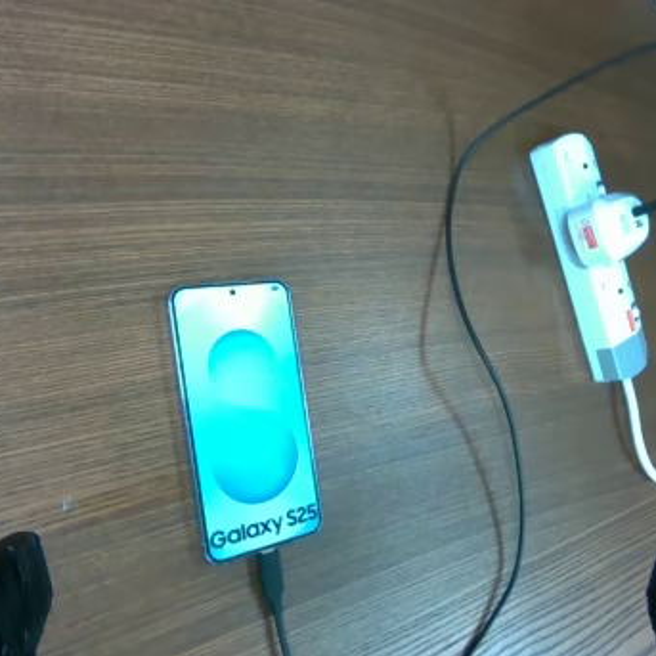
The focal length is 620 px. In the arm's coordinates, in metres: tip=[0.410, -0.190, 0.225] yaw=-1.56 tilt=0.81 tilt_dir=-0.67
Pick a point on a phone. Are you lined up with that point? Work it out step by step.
Phone: at (232, 318)
Going straight down, the gripper lands at: (74, 475)
Error right in the picture ≈ 0.072 m
Error up in the picture ≈ 0.082 m
Picture right, in the arm's axes = (cos(yaw), sin(yaw)) = (cos(-1.56), sin(-1.56)) = (0.011, -1.000)
Picture up, in the arm's axes = (-sin(yaw), cos(yaw)) = (1.000, 0.011)
Move = error right × picture right + error up × picture up = 0.072 × (0.011, -1.000) + 0.082 × (1.000, 0.011) = (0.083, -0.071) m
Target = tip + move = (0.410, -0.190) + (0.083, -0.071) = (0.493, -0.261) m
Distance to move = √(0.083² + (-0.071)²) = 0.109 m
Lined up (within 0.02 m)? 0.109 ≥ 0.02, so no
